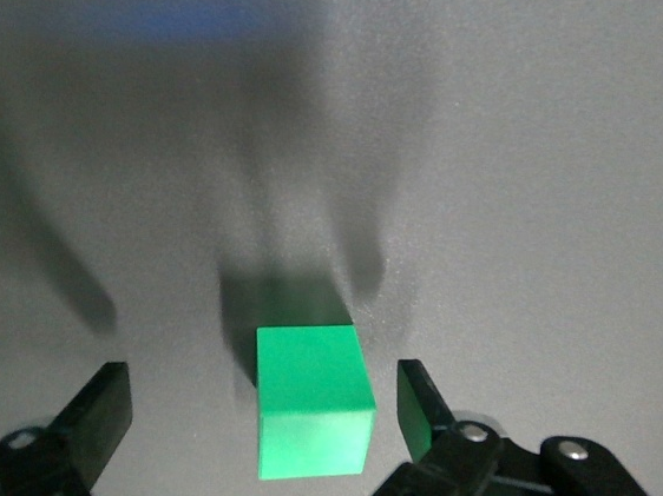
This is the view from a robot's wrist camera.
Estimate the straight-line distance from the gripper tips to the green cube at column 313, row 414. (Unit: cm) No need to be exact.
4 centimetres.
